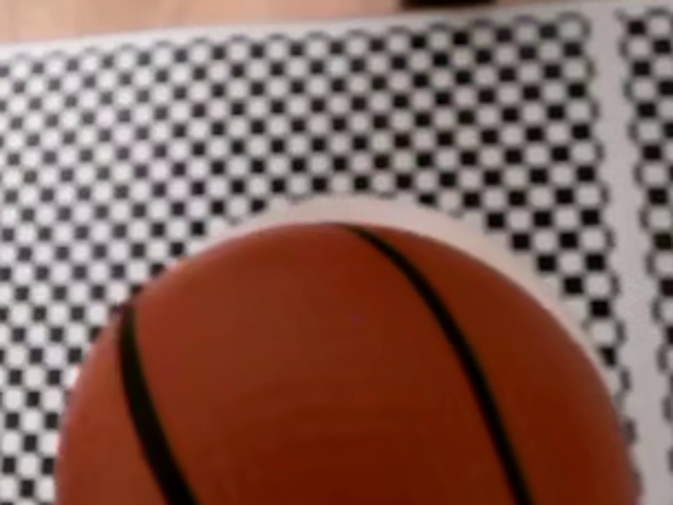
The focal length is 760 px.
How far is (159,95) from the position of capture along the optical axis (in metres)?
0.24

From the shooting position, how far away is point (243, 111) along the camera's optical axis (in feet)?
0.80

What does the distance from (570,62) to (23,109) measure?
17.7 centimetres

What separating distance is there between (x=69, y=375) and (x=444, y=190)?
0.427ft

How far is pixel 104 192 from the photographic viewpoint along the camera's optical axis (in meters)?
0.24

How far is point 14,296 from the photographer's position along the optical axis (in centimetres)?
24.1

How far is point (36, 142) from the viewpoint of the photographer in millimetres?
246

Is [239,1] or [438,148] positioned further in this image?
[239,1]

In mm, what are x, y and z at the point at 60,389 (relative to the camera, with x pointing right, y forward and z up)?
(-86, 238, -43)

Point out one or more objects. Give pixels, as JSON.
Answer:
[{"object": "basketball", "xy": [347, 477]}, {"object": "cup", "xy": [515, 267]}]

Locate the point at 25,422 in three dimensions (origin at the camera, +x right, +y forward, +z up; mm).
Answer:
(-97, 237, -53)

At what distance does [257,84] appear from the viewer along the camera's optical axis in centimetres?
24.3

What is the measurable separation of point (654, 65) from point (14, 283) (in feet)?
0.69

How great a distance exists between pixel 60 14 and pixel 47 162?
743 mm

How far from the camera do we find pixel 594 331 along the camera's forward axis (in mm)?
230

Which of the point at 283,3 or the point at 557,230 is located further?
the point at 283,3

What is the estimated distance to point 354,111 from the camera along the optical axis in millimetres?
241
